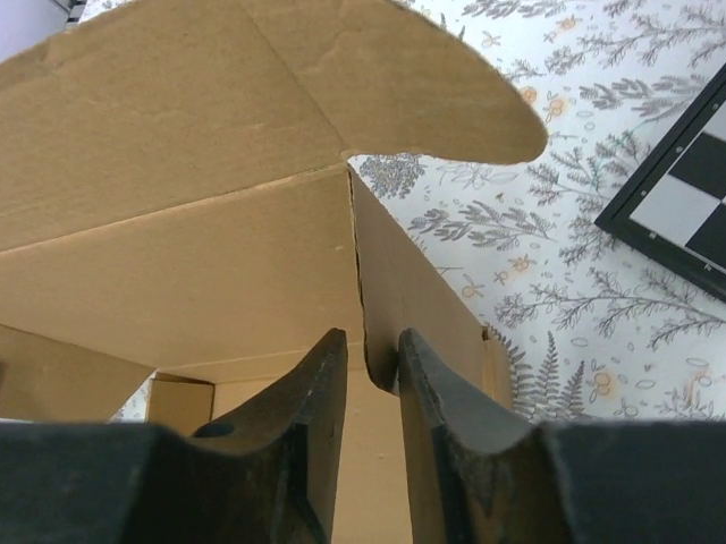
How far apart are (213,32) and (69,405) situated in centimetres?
31.2

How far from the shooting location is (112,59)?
0.326ft

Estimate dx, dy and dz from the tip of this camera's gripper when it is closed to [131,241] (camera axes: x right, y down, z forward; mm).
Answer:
(-84, -31, 24)

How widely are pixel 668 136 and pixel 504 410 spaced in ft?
1.01

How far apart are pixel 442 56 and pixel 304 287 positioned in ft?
0.43

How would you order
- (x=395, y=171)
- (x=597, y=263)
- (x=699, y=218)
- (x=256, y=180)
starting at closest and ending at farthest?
1. (x=256, y=180)
2. (x=699, y=218)
3. (x=597, y=263)
4. (x=395, y=171)

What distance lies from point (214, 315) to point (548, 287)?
22.2 centimetres

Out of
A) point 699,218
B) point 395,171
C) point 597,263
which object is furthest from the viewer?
point 395,171

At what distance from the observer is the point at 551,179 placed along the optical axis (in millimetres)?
357

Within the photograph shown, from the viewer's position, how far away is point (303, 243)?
0.553ft

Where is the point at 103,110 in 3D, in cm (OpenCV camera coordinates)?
(-5.9, -3.7, 11.2)

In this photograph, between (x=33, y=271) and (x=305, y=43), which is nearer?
(x=305, y=43)

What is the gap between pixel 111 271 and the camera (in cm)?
20.0

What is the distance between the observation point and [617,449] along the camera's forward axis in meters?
0.03

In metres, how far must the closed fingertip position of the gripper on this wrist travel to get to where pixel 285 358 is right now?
0.19

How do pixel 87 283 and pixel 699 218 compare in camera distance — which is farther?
pixel 699 218

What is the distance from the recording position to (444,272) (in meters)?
0.37

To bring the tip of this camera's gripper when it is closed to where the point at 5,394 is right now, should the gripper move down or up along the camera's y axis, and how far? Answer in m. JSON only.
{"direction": "down", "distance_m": 0.054}

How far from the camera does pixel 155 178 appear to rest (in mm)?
136

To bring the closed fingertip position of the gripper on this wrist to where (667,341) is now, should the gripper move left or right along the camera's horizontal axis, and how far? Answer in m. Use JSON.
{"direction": "right", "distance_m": 0.187}

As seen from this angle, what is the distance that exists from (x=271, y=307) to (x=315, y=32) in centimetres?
15.9

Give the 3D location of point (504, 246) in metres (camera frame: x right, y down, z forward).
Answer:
(0.103, -0.019, 0.357)

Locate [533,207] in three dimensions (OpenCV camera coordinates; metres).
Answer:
(0.125, -0.047, 0.356)

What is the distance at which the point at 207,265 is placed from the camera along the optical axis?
0.626ft

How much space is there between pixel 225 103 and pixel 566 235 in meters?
0.29

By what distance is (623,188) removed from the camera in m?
0.31

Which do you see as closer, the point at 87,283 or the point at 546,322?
the point at 87,283
